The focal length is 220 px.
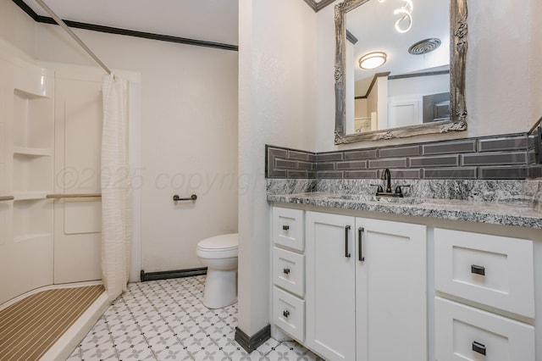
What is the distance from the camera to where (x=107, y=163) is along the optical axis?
5.97ft

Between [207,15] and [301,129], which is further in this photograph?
[207,15]

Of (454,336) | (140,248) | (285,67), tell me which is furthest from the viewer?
(140,248)

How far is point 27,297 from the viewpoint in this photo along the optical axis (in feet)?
5.71

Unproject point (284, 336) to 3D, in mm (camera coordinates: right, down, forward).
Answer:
(84, 930, 1324)

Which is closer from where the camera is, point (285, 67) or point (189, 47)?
point (285, 67)

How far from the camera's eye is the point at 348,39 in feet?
5.24

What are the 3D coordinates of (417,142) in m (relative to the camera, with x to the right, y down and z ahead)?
(0.86, -0.22, 1.29)

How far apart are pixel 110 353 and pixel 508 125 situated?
233 centimetres

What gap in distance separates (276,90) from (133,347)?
174 cm

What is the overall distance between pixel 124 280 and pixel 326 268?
1766 mm

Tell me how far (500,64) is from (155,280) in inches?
114

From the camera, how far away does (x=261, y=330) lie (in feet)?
4.27

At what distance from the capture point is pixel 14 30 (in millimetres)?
1752

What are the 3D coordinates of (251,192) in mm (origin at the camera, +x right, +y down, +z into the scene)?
(-114, 70, 1267)

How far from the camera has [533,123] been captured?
3.15 feet

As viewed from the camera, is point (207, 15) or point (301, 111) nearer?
point (301, 111)

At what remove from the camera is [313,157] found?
1766mm

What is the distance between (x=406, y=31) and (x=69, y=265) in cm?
316

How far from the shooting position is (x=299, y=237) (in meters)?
1.19

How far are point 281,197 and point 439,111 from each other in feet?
3.24

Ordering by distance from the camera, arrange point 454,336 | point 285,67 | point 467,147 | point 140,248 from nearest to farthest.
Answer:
point 454,336 < point 467,147 < point 285,67 < point 140,248

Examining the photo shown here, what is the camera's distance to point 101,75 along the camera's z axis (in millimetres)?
2053
